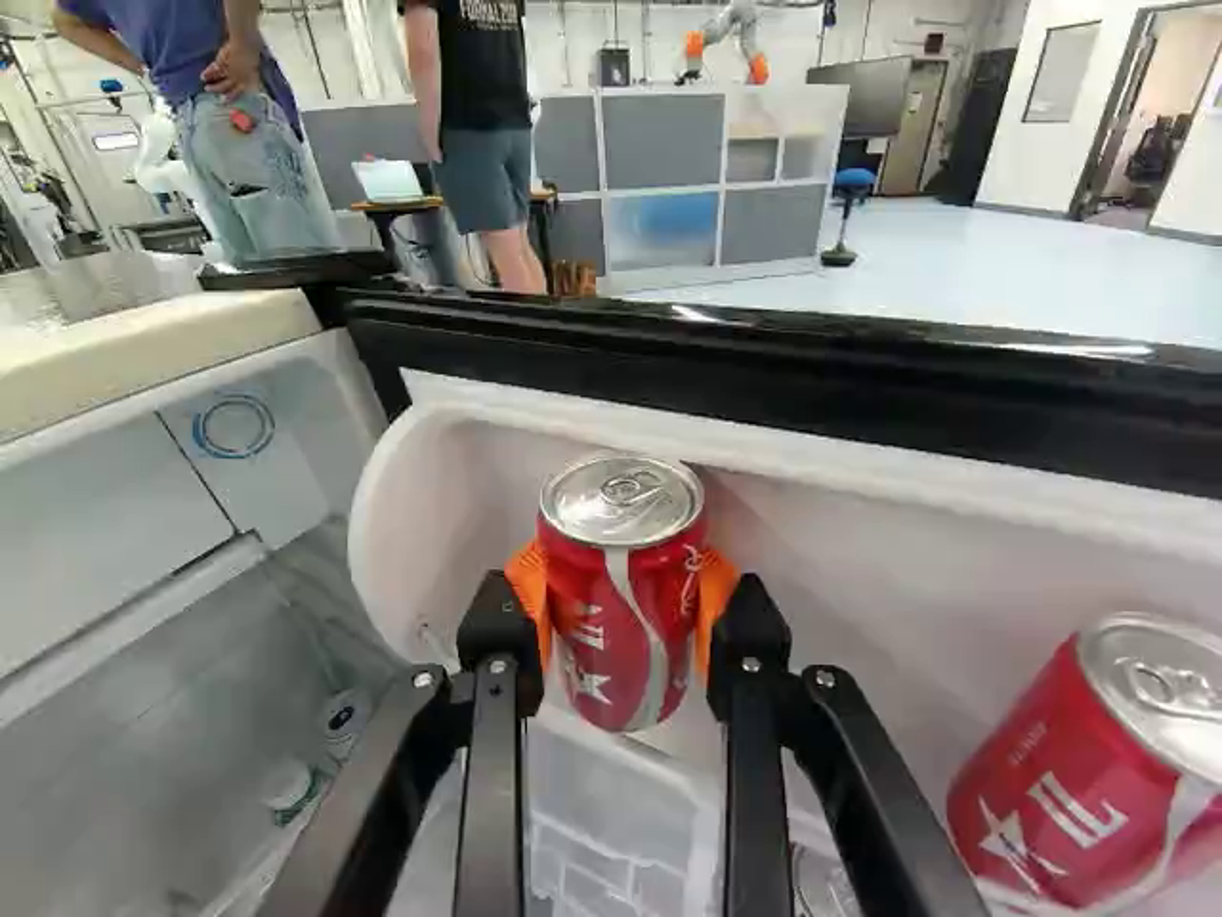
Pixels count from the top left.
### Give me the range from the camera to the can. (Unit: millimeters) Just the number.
142

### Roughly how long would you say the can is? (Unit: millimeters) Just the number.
101

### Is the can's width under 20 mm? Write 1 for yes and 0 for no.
0

